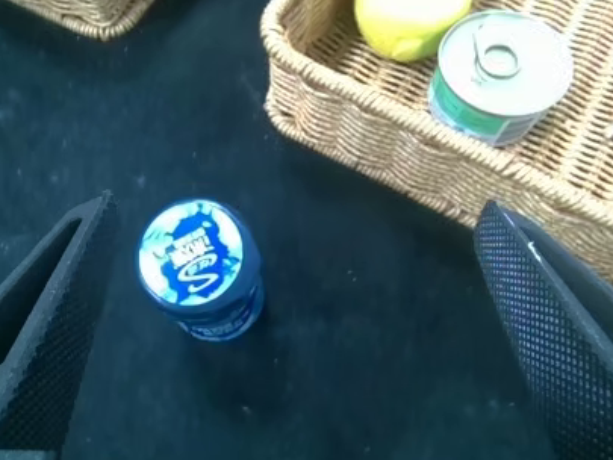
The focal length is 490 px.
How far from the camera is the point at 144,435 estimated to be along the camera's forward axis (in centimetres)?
23.5

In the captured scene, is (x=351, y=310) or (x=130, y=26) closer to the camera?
(x=351, y=310)

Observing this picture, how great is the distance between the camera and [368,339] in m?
0.256

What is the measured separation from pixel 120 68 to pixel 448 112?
0.203m

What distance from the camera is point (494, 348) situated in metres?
0.257

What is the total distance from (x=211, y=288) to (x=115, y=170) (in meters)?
0.139

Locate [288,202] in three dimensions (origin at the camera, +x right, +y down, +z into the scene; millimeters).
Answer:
(-11, -16, 281)

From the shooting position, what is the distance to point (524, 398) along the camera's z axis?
249 millimetres

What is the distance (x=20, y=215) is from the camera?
0.888ft

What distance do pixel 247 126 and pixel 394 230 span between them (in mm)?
107

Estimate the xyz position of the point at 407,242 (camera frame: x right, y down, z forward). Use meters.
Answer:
(0.055, 0.007, 0.275)

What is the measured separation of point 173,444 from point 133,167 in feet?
0.511

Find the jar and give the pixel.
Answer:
(200, 268)

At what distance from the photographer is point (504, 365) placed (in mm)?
254

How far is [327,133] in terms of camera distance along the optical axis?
273mm

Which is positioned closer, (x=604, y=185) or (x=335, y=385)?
(x=335, y=385)

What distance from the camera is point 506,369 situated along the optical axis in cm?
25.3

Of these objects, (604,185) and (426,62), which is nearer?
(604,185)
